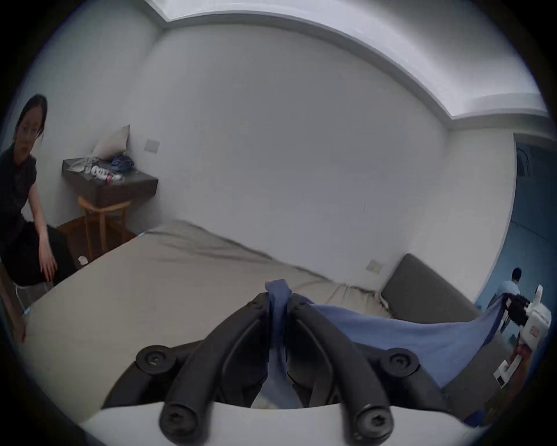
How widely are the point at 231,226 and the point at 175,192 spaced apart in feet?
1.806

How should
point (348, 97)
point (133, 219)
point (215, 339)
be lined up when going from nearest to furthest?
point (215, 339) < point (348, 97) < point (133, 219)

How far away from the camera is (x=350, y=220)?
3.872 ft

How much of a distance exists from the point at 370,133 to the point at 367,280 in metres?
1.262

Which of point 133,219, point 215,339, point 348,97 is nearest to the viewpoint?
point 215,339

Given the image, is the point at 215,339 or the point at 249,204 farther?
the point at 249,204

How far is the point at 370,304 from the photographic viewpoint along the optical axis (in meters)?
1.127

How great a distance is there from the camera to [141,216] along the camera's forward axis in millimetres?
1198

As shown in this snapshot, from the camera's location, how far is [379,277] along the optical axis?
132.2 centimetres

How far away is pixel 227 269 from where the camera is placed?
919 mm

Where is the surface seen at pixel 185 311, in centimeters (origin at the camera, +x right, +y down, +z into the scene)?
(-37.4, 35.3, 53.0)

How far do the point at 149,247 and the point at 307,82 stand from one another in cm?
150.5

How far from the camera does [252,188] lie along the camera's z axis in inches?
44.32

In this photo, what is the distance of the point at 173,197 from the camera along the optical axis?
1.151 m

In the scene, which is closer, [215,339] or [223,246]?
[215,339]

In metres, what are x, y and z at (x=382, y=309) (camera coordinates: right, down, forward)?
(0.889, 0.737, 1.107)

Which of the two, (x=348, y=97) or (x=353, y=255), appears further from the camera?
(x=353, y=255)

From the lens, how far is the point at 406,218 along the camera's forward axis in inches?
45.76

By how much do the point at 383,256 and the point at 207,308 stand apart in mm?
1407

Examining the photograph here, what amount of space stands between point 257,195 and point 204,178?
0.425 meters

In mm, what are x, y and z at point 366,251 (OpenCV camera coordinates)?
(740, 232, 1249)

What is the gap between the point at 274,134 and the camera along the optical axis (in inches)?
40.06

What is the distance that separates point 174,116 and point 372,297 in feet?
7.582
